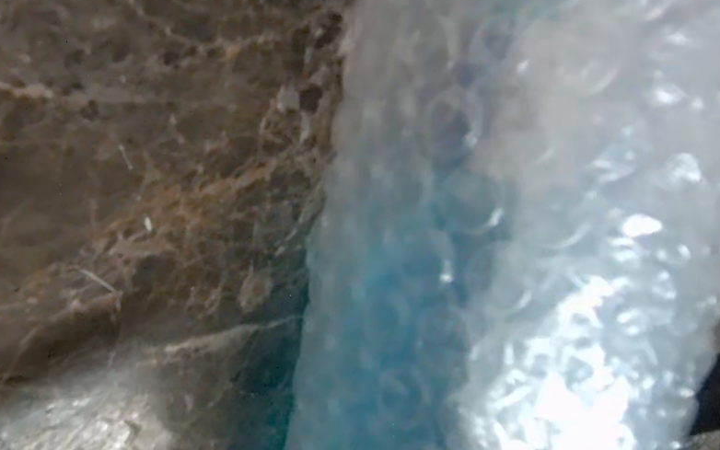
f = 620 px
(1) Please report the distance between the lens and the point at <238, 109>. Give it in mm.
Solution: From the viewpoint of this photo, the point at <238, 109> is 119 mm away.
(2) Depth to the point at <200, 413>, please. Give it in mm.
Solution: From the lens, the point at <200, 413> is about 125 mm away.
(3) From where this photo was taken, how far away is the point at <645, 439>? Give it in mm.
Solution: Relative to the camera, the point at <645, 439> sits at a depth of 110 mm.
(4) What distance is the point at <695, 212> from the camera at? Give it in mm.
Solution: The depth of the point at <695, 212> is 105 mm.
